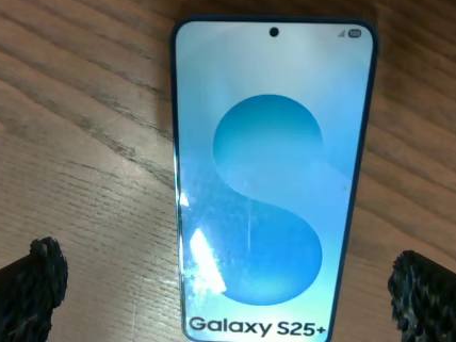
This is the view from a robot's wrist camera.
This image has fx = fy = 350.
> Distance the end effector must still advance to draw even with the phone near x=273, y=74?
Roughly 0.054 m
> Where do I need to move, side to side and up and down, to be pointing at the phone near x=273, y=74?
Right: 0.017 m, up: 0.042 m
